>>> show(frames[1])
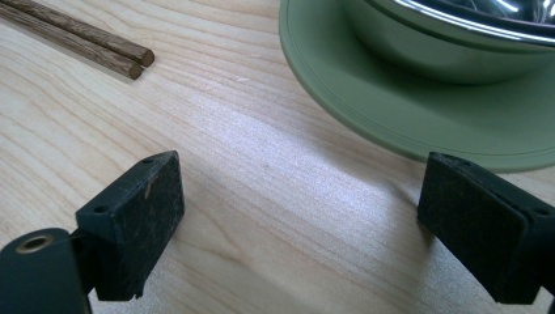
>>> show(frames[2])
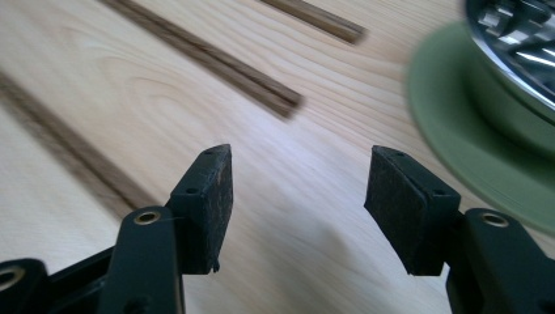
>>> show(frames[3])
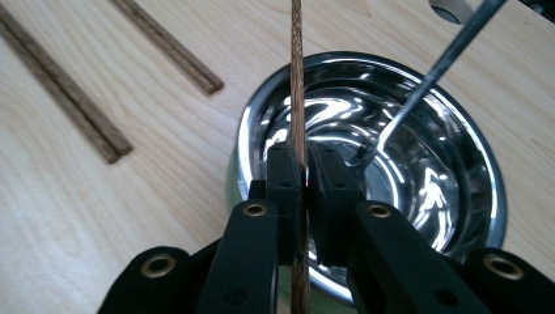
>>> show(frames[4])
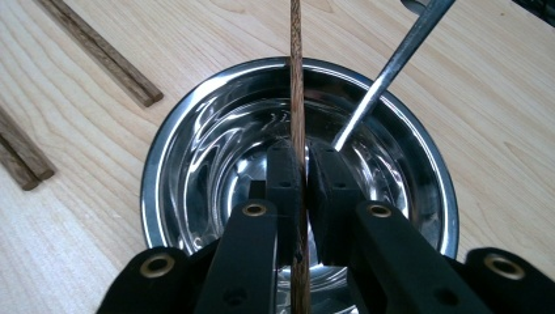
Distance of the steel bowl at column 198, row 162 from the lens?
13.6 cm
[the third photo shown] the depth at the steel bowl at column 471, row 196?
14.9 cm
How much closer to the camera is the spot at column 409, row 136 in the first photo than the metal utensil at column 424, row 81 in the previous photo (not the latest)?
5.4 cm
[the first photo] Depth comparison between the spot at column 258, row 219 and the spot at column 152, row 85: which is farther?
The spot at column 152, row 85
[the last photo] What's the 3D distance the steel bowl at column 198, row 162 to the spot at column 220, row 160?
1.5 cm
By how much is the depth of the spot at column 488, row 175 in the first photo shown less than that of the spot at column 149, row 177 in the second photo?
6.7 cm
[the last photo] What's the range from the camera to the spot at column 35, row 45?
19.0 cm
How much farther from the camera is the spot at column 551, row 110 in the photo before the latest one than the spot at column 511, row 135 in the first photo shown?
14.0 cm
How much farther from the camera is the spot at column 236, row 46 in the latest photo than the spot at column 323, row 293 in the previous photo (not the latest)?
11.4 cm
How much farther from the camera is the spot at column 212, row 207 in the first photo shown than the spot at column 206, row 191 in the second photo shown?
2.9 cm
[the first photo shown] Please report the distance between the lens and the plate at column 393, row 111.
11.4 cm
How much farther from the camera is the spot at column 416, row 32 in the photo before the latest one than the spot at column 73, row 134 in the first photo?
15.1 cm
